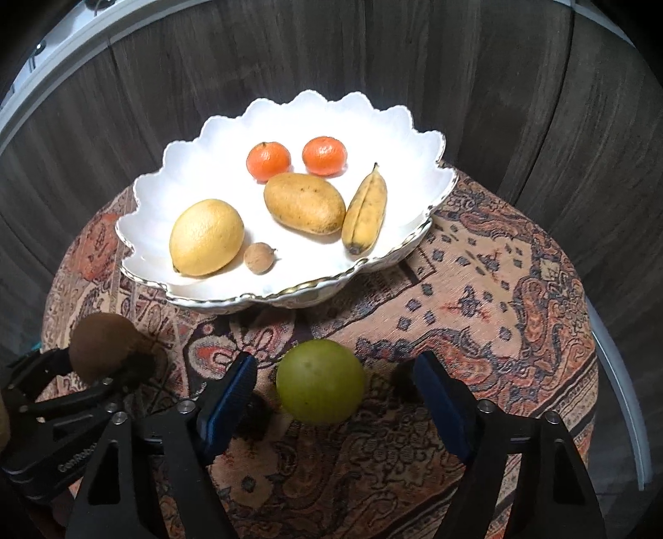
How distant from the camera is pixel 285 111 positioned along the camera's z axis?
257 millimetres

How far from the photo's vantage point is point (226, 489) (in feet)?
0.37

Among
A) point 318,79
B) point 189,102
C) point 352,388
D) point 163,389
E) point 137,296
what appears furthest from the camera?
point 318,79

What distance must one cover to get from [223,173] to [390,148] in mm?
183

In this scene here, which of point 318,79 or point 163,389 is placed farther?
point 318,79

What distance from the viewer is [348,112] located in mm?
243

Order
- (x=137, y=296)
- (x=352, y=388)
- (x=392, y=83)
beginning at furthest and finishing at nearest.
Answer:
(x=392, y=83), (x=137, y=296), (x=352, y=388)

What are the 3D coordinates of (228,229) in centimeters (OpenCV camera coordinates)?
(-7.4, -3.9, 16.4)

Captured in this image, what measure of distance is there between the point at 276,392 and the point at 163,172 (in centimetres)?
24.3

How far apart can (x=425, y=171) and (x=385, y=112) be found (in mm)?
101

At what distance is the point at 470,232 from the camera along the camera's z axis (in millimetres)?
207

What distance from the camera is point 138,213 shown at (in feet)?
0.56

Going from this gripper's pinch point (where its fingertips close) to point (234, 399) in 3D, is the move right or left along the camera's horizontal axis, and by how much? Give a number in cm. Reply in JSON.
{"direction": "left", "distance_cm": 3.8}

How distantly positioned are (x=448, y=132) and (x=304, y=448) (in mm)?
423

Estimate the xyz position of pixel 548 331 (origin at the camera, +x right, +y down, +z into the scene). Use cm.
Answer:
(17.3, 3.8, 15.2)

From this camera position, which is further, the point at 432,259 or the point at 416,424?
the point at 432,259

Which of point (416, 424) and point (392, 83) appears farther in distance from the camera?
point (392, 83)

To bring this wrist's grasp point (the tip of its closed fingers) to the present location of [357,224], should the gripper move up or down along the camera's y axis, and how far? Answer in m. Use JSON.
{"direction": "up", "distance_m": 0.077}

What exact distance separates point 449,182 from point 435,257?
62 millimetres

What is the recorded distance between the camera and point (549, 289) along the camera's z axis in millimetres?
170

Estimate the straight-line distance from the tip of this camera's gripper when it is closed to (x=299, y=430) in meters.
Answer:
0.06

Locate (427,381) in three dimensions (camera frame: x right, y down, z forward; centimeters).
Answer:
(3.7, 3.9, 9.3)

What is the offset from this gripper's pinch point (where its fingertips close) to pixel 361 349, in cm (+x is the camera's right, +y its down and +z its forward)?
(1.6, 0.5, 3.3)

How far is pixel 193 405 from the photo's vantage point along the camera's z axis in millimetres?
71

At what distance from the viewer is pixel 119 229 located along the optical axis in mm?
146

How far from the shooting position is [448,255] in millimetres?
184

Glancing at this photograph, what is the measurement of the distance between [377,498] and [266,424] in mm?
82
